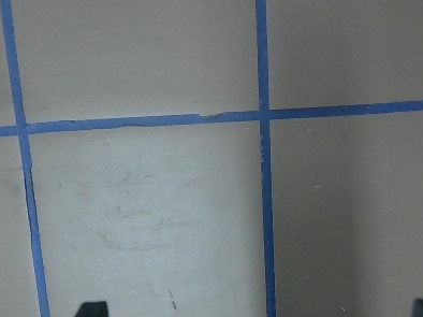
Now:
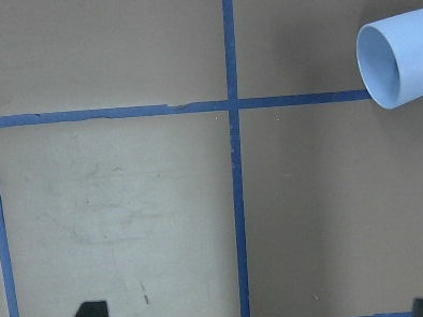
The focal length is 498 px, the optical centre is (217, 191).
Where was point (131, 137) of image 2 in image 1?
[163, 145]
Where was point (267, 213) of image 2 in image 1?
[296, 223]
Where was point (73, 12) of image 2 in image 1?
[109, 21]
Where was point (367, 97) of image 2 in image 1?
[400, 109]
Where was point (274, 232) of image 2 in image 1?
[302, 243]
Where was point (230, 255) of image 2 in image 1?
[257, 264]
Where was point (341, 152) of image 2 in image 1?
[373, 164]
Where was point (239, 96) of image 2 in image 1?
[271, 106]
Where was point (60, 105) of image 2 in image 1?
[94, 113]
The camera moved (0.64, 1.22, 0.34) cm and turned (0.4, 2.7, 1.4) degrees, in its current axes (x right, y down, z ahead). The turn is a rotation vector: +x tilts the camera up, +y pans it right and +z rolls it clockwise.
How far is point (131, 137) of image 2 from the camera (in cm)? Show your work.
Match in image 1: (163, 145)
Lens distortion: small
With the camera's turn undone = (163, 145) rotated by (-0.4, -2.7, -1.4) degrees = (138, 150)
Parallax in y = 150 - 137 = 13 px
Pixels from centre = 150 - 191 = -41 px
Depth = (focal length * move down - pixels from centre * move ahead) / parallax = (498 * 1.22 - (-41) * 0.34) / 13 = (607.56 - (-13.94)) / 13 = 621.5 / 13 = 47.8 cm
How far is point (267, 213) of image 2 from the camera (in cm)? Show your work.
Match in image 1: (296, 223)
Lens distortion: small
With the camera's turn undone = (296, 223) rotated by (-0.4, -2.7, -1.4) degrees = (273, 225)
Parallax in y = 225 - 213 = 12 px
Pixels from centre = 225 - 191 = 34 px
Depth = (focal length * move down - pixels from centre * move ahead) / parallax = (498 * 1.22 - 34 * 0.34) / 12 = (607.56 - 11.56) / 12 = 596 / 12 = 49.7 cm
